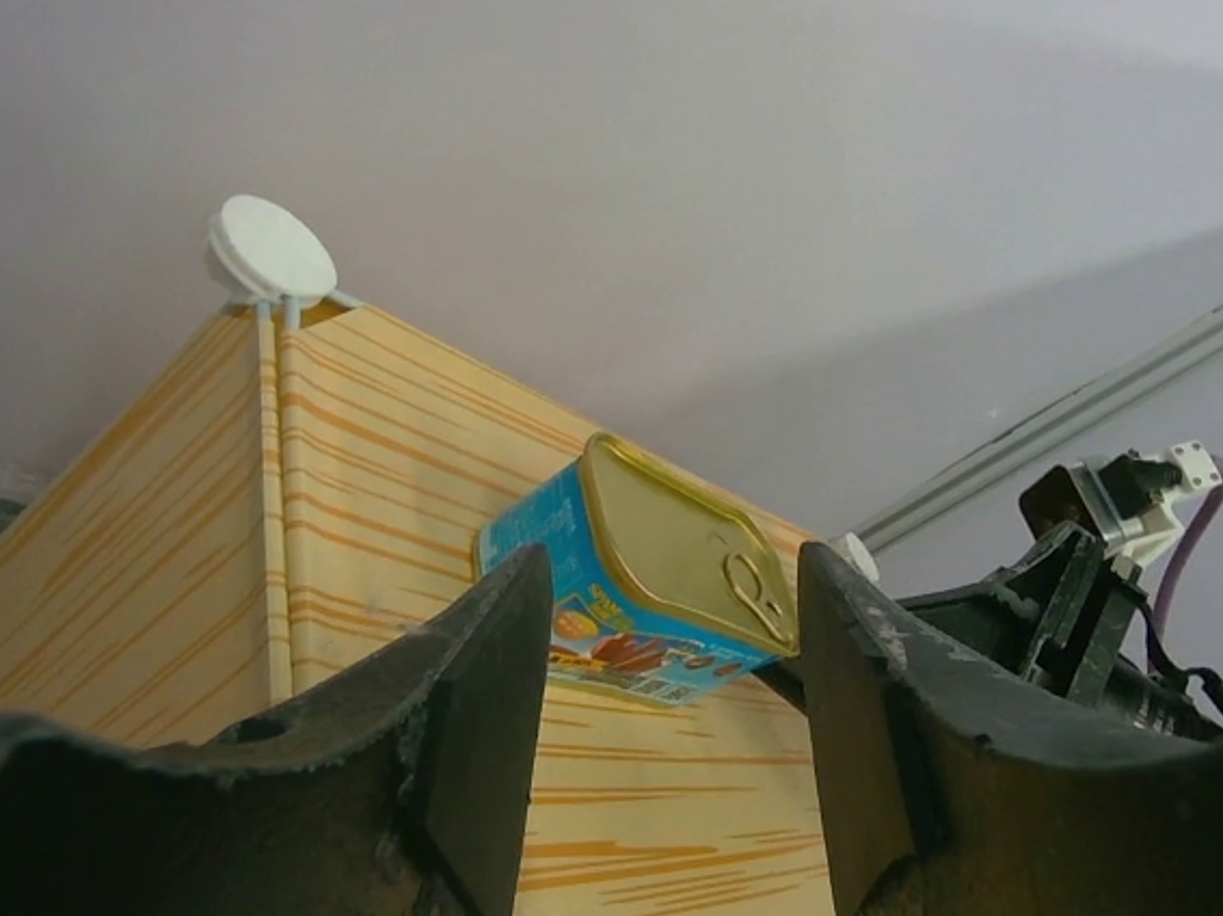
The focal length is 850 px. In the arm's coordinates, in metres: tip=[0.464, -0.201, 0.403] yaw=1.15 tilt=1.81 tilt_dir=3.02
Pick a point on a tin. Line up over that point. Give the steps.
Tin: pixel (651, 575)
Going straight down, the gripper lands at: (367, 766)
Offset right in the picture ~ 0.029 m
Offset up in the picture ~ 0.051 m
Picture right, in the arm's axes = (cos(yaw), sin(yaw)) = (cos(1.15), sin(1.15)) = (0.408, 0.913)
Picture up, in the arm's axes = (-sin(yaw), cos(yaw)) = (-0.913, 0.408)
Move = offset right * picture right + offset up * picture up = 0.029 * (0.408, 0.913) + 0.051 * (-0.913, 0.408) = (-0.035, 0.047) m
Target = tip + move = (0.464, -0.201) + (-0.035, 0.047) = (0.429, -0.154) m
Length of the move = sqrt((-0.035)**2 + 0.047**2) = 0.059 m
Lined up before moving (within 0.02 m)? 0.059 >= 0.02, so no
